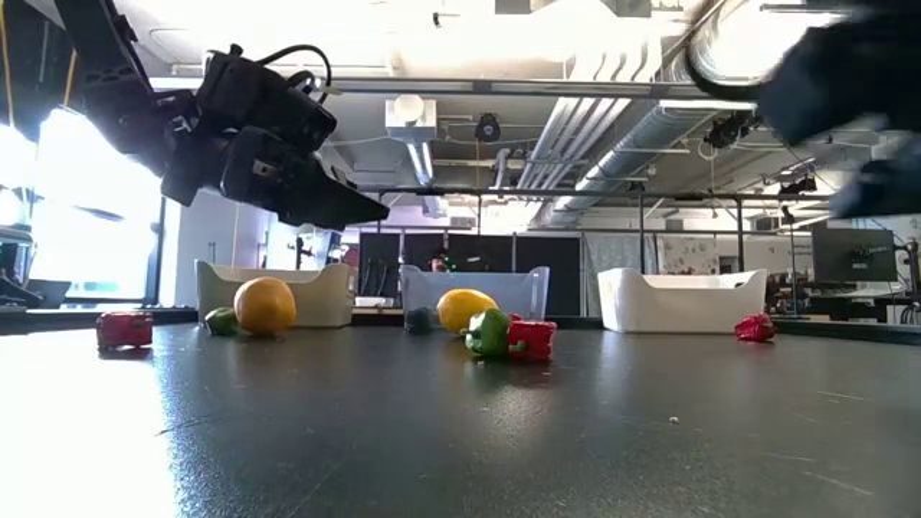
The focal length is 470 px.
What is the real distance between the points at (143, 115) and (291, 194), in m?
0.149
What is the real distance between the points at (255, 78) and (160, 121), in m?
0.093
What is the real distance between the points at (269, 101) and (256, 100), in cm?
1.5
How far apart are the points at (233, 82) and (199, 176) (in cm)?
9.5
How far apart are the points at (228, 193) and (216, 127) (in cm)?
16.5
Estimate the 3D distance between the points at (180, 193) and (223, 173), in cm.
14.1
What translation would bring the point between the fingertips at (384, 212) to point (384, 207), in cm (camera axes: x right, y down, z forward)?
0.1, -0.3, -0.4
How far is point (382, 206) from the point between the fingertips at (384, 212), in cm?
0.7
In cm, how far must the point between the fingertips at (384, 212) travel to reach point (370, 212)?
1.3
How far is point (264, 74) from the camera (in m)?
0.455
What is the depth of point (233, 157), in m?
0.346
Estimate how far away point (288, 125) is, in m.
0.417
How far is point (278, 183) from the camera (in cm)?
39.8
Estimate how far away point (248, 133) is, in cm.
34.5
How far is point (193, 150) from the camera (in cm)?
42.9
